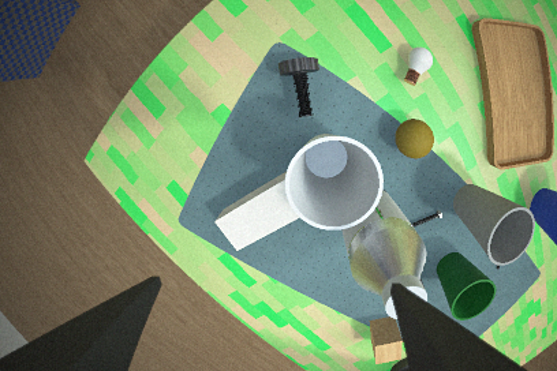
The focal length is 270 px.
Query: TCP to the bulb @ <418, 64>, side/vertical/depth components?
Result: Right 130 mm / up 120 mm / forward 175 mm
Query: Where do I need to move, side to side and up and down, to be pointing at the ball @ <414, 138>?
Result: Right 122 mm / up 45 mm
Query: Compute the distance along the gripper's forward axis from the finger tips to the block @ <257, 214>.
Result: 167 mm
